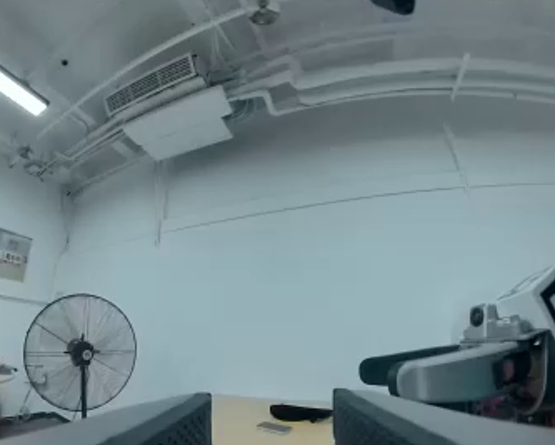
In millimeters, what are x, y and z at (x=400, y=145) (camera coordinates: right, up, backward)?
(1028, 674, -2031)

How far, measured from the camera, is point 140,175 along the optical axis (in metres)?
2.876

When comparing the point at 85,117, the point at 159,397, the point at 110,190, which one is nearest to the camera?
the point at 159,397

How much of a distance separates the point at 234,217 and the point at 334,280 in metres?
1.024

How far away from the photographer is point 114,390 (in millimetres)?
1278

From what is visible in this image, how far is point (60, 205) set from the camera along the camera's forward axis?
3033 millimetres

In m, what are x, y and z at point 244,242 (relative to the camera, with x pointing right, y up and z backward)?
(-0.277, -0.162, -2.077)

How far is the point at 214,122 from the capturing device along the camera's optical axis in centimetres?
216.6

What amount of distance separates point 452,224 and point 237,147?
2.030 meters

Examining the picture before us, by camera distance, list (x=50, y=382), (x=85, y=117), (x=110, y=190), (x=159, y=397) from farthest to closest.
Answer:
(x=110, y=190) → (x=85, y=117) → (x=159, y=397) → (x=50, y=382)

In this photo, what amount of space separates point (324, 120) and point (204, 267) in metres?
1.737

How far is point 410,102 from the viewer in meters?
2.183

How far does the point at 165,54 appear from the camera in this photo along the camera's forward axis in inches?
78.92

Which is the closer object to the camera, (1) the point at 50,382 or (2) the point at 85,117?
(1) the point at 50,382

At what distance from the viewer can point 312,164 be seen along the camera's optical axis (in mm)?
2194

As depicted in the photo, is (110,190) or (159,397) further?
(110,190)

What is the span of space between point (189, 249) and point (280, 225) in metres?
0.879

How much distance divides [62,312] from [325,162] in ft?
7.632

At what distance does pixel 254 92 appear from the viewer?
189.9 centimetres

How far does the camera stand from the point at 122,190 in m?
2.895

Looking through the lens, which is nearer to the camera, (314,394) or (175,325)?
(314,394)

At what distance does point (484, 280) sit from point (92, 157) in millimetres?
4326

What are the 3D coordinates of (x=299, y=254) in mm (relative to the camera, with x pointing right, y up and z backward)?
(165, -237, -1897)
